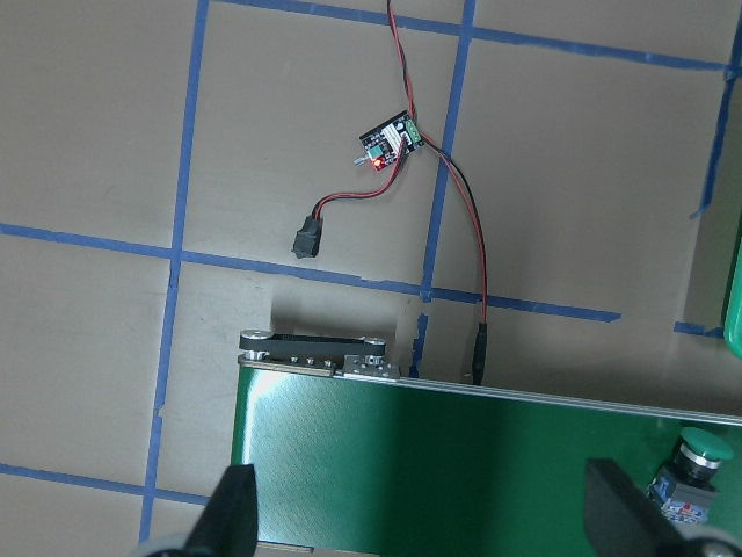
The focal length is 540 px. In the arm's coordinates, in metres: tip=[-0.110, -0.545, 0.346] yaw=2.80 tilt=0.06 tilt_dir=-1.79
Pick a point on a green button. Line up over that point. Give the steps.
Green button: at (704, 443)
Where the gripper would land: (393, 321)
Offset right in the image ≈ 0.243 m
Offset up in the image ≈ -0.092 m
Image right, in the arm's axes = (cos(yaw), sin(yaw)) = (cos(2.80), sin(2.80)) = (-0.942, 0.335)
Image up, in the arm's axes = (-sin(yaw), cos(yaw)) = (-0.335, -0.942)
Move = offset right · image right + offset up · image up = 0.243 · (-0.942, 0.335) + (-0.092) · (-0.335, -0.942) = (-0.198, 0.168) m
New position = tip + move = (-0.110, -0.545) + (-0.198, 0.168) = (-0.308, -0.377) m
Length of the move = √((-0.198)² + 0.168²) = 0.260 m
Lined up to begin with (within 0.02 m)? 0.260 ≥ 0.02, so no
